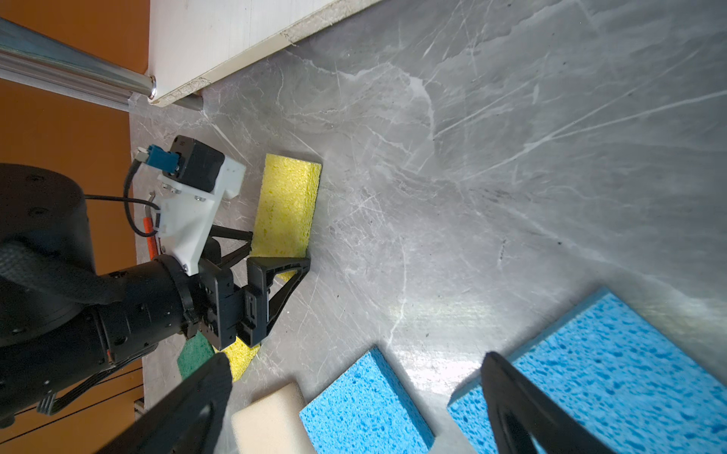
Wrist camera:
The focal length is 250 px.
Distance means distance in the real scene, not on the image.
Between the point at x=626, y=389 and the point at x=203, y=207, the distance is 28.4 cm.
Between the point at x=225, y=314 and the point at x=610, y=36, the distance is 30.9 cm.
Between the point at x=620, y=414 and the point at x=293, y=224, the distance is 26.1 cm.
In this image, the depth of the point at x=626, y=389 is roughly 12.8 cm.
